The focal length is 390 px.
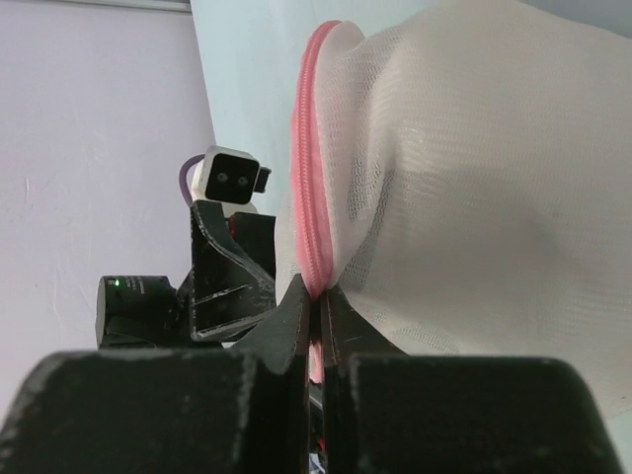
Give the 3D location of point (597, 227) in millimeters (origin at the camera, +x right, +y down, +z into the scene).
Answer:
(111, -5, 152)

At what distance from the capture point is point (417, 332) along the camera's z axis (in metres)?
0.159

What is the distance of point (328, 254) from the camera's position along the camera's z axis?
0.121 metres

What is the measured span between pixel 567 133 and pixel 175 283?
746 millimetres

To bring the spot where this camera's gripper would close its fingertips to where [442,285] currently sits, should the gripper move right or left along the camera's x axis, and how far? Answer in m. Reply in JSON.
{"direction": "right", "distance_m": 0.051}

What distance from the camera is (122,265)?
0.728m

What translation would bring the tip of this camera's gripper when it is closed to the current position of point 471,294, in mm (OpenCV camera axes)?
(63, 6, 9)

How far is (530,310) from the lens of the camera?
0.529 ft

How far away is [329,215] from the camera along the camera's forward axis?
122 mm

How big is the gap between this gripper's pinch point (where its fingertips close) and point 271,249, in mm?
168

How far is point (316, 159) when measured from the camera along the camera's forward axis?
0.122 m

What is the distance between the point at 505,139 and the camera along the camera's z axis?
0.143 metres

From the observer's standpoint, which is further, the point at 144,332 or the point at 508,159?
the point at 144,332

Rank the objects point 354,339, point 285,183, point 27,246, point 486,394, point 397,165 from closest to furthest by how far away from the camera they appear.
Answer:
point 486,394, point 354,339, point 397,165, point 285,183, point 27,246

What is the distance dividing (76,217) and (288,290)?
0.717 meters

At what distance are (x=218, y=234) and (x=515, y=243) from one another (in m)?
0.181

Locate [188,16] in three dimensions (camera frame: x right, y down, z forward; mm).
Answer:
(-272, -460, 786)

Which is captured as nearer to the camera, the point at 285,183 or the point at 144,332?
the point at 144,332

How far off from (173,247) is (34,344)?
284mm

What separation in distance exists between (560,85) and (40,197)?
77.9cm

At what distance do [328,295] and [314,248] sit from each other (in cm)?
1.5

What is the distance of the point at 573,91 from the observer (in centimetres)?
15.3

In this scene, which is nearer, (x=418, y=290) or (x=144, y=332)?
(x=418, y=290)

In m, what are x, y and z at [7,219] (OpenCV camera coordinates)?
(-0.530, -0.034, 0.645)

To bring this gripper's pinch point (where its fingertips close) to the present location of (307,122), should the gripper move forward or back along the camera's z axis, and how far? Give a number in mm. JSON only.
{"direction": "back", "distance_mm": 28}

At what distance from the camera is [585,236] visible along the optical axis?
0.153 metres

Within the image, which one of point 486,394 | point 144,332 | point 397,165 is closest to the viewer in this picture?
point 486,394
